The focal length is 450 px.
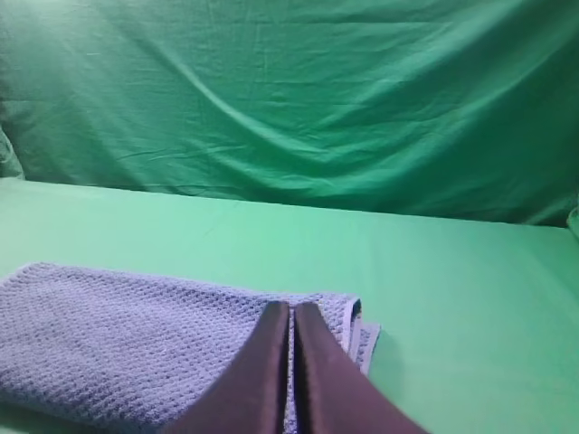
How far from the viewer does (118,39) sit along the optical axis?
2.685 ft

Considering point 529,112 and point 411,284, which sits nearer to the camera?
point 411,284

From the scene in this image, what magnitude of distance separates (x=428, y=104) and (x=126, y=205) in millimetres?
547

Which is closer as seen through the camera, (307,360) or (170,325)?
(307,360)

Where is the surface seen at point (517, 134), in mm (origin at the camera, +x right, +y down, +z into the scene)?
(342, -108, 671)

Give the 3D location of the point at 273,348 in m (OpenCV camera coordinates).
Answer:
(-0.003, 0.029, 0.092)

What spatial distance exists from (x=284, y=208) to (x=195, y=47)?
320mm

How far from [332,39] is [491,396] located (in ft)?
1.784

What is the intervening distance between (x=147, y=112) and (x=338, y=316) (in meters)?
0.608

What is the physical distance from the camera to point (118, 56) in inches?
32.69

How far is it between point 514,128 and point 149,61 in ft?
2.044

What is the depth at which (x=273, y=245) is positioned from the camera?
648mm

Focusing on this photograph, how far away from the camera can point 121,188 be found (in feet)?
3.058

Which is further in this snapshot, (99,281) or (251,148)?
(251,148)

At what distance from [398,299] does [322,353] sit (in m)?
0.448

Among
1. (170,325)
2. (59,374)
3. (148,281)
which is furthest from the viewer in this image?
(148,281)

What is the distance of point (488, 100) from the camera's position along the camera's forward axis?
66.5cm

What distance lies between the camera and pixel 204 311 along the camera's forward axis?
463 mm

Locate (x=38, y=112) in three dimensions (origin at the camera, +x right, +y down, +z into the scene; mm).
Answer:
(-515, -194, 931)

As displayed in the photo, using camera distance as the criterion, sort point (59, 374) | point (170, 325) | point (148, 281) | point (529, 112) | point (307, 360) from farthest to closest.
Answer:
1. point (529, 112)
2. point (148, 281)
3. point (170, 325)
4. point (59, 374)
5. point (307, 360)

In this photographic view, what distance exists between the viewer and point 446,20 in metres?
0.645

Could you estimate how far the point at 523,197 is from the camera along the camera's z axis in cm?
70.7

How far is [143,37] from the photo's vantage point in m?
0.803
